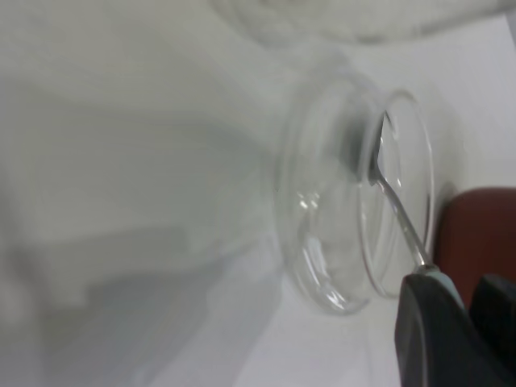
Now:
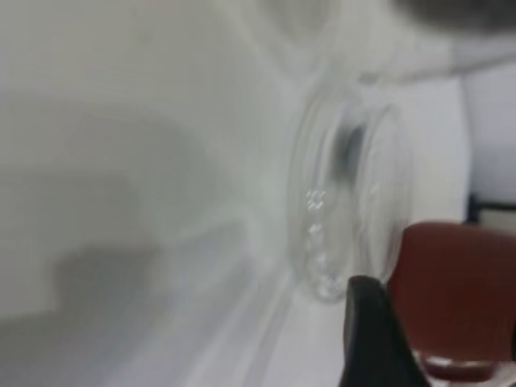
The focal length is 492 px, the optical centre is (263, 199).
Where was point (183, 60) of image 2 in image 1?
[106, 27]
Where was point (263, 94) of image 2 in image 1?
[233, 61]
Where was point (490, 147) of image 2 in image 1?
out of view
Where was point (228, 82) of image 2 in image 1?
[179, 50]
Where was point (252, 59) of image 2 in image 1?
[213, 19]
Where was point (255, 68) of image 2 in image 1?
[218, 30]
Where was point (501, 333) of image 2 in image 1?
out of view
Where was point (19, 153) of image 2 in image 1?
out of view
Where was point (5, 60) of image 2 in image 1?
out of view
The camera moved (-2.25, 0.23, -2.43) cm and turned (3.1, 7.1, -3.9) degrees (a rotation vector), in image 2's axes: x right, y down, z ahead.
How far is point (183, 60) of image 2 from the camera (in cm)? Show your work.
In image 1: (106, 27)
Lens distortion: small
With the camera's turn undone = (106, 27) rotated by (-3.1, -7.1, 3.9) degrees = (51, 36)
Shift in x = 51 − 183 = -132 px
Pixels from centre = 51 − 263 = -212 px
Depth = (focal length × move right − pixels from centre × move ahead) ÷ shift = (492 × (-2.25) − (-212) × (-2.43)) ÷ (-132) = (-1107 − 515.16) ÷ (-132) = -1622.16 ÷ (-132) = 12.3 cm
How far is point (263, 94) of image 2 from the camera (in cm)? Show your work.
In image 1: (233, 61)
Lens distortion: small
With the camera's turn undone = (233, 61) rotated by (-3.1, -7.1, 3.9) degrees = (181, 84)
Shift in x = 181 − 263 = -82 px
Pixels from centre = 181 − 263 = -82 px
Depth = (focal length × move right − pixels from centre × move ahead) ÷ shift = (492 × (-2.25) − (-82) × (-2.43)) ÷ (-82) = (-1107 − 199.26) ÷ (-82) = -1306.26 ÷ (-82) = 15.9 cm
